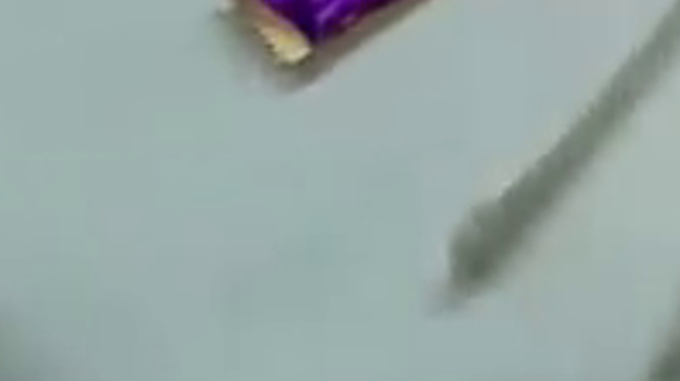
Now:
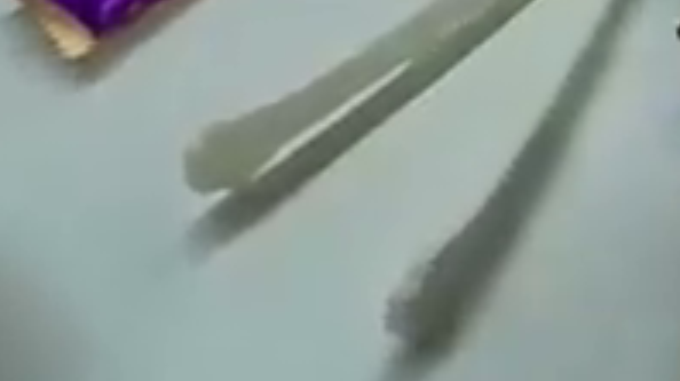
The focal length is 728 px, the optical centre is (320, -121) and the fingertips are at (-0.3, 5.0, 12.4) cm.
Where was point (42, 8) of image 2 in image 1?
[257, 12]
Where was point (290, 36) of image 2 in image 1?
[493, 59]
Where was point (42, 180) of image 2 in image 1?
[252, 180]
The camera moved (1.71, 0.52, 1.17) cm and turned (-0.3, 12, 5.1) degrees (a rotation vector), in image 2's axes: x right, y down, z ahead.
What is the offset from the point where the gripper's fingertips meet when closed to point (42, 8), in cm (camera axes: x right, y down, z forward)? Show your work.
Match in image 1: (257, 12)
Lens distortion: too large to triangulate
Depth ~ 16.9 cm
Right of the camera ~ -6.9 cm
Down from the camera ~ 3.2 cm
Offset = (right, down, depth) - fingertips = (-6.9, 3.2, 16.9) - (-0.3, 5.0, 12.4) = (-6.6, -1.8, 4.5) cm
Is that point where the fingertips would close? no
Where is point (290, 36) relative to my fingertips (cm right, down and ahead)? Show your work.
Match in image 1: (493, 59)
Lens distortion: too large to triangulate
Depth ~ 17.1 cm
Right of the camera = (x - centre x) * depth / focal length = (290 - 320) * 17.1 / 728 = -0.7 cm
Down from the camera = (y - centre y) * depth / focal length = (36 - (-121)) * 17.1 / 728 = 3.7 cm
Offset = (right, down, depth) - fingertips = (-0.7, 3.7, 17.1) - (-0.3, 5.0, 12.4) = (-0.4, -1.3, 4.7) cm
Is that point where the fingertips would close? no
